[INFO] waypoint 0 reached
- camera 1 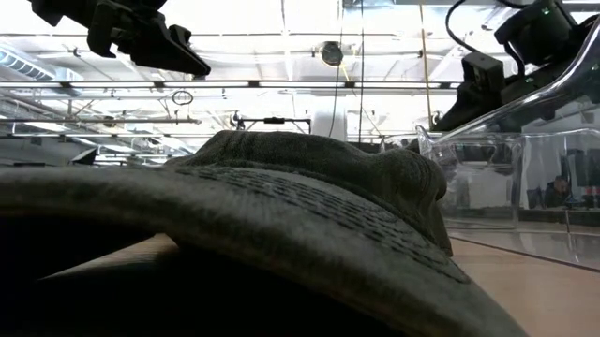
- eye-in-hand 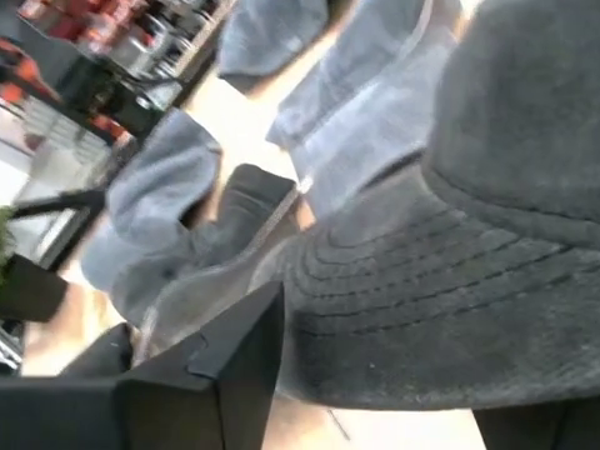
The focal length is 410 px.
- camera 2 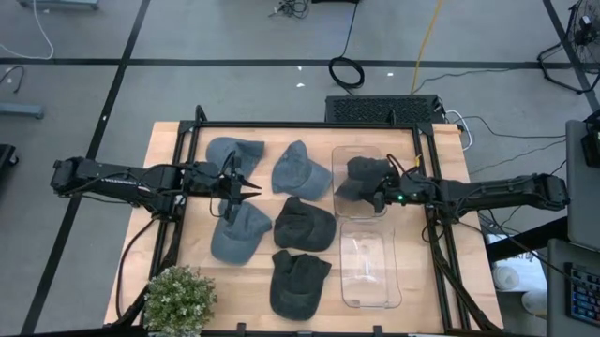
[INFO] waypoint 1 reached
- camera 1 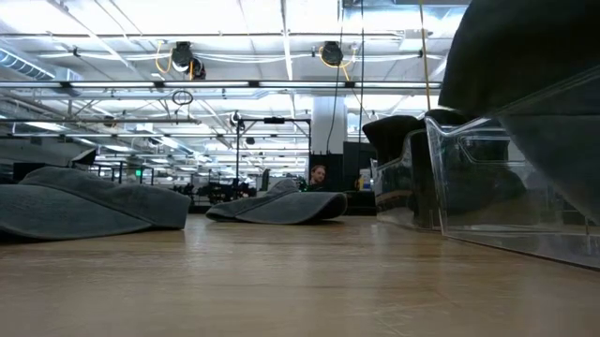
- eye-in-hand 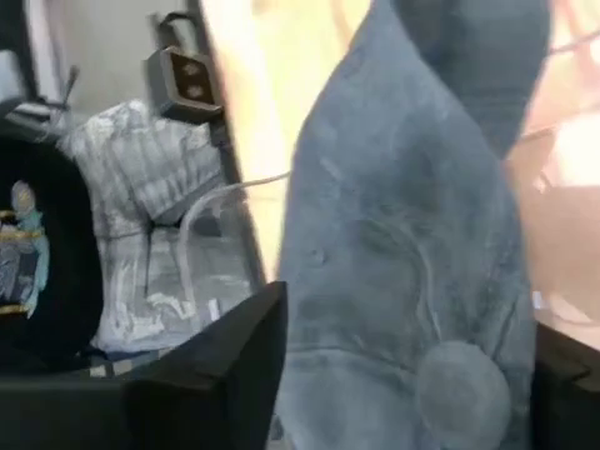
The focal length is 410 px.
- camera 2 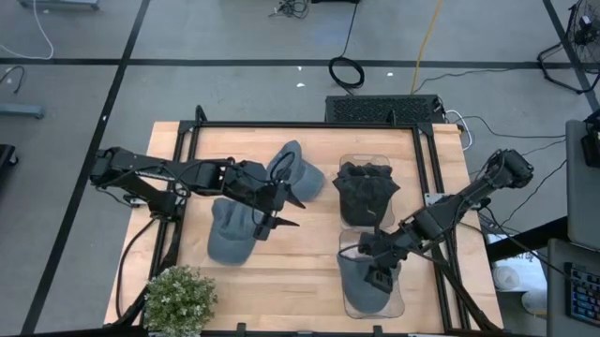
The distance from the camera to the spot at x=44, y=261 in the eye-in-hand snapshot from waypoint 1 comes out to 63.5 centimetres.
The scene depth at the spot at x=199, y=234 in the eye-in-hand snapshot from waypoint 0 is 36.2 centimetres.
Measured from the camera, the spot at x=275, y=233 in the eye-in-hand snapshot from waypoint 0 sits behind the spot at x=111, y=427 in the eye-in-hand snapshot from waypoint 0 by 25.8 centimetres.
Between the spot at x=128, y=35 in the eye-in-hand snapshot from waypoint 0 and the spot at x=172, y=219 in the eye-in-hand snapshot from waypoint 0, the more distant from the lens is the spot at x=128, y=35 in the eye-in-hand snapshot from waypoint 0.
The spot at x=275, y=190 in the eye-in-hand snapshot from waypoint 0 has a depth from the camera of 31.5 centimetres.
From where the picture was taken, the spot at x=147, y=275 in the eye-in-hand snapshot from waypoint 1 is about 72.0 centimetres away.
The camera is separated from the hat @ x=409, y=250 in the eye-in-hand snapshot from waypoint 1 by 9.4 centimetres.
